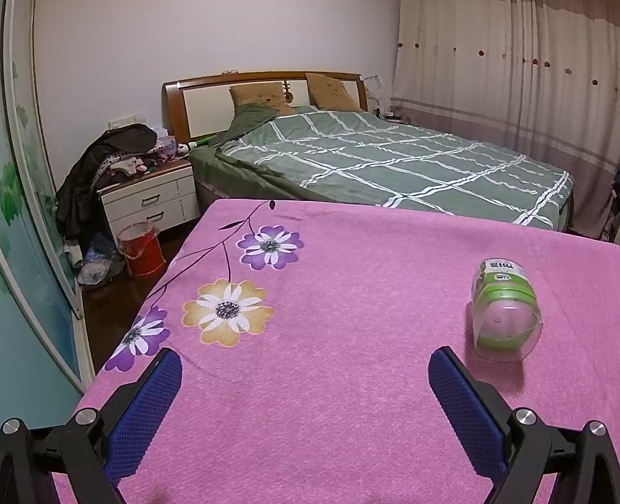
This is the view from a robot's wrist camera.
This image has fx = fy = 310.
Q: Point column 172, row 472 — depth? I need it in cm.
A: 12.0
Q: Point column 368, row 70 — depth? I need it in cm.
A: 279.4
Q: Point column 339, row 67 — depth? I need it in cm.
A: 256.1
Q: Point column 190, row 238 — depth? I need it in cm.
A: 32.6
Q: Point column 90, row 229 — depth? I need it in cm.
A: 145.2
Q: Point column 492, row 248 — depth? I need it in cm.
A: 29.5
